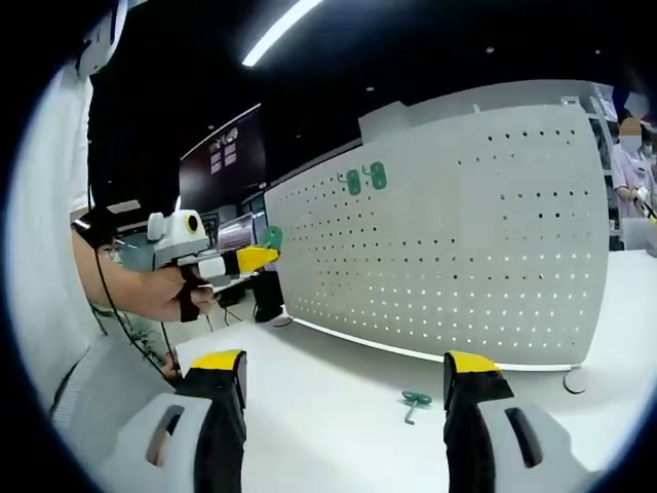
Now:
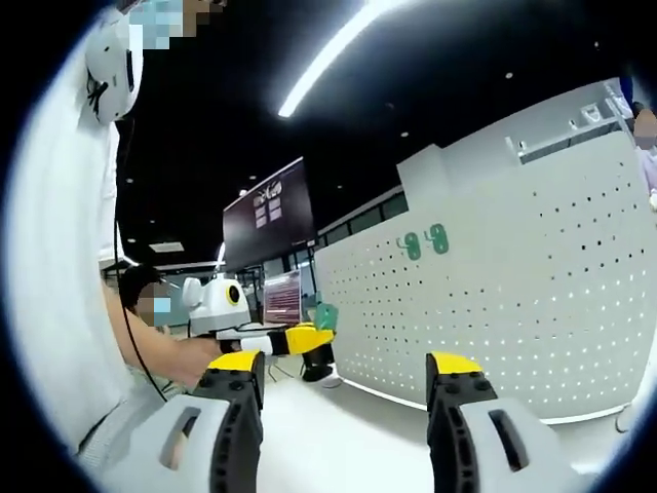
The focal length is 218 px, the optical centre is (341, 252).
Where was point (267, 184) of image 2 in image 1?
[223, 130]
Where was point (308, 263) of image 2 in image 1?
[262, 212]
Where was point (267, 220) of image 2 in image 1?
[222, 165]
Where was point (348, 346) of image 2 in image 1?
[294, 282]
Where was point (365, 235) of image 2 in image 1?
[311, 173]
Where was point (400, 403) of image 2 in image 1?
[349, 339]
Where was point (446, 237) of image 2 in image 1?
[384, 174]
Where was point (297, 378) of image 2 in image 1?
[250, 320]
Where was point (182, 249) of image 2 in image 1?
[139, 206]
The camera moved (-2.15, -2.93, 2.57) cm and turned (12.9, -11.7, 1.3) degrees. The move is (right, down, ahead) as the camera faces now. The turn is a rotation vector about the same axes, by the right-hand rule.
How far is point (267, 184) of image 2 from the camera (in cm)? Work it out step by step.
Match in image 1: (223, 130)
Lens distortion: too large to triangulate
Depth: about 86.1 cm
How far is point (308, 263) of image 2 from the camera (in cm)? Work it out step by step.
Match in image 1: (262, 212)
Lens distortion: small
Corrected for the turn = (262, 212) rotated by (-12.9, 11.7, -1.3) degrees = (310, 264)
Disparity in x = 310 - 308 = 2 px, too small to triangulate
Depth: about 598.0 cm
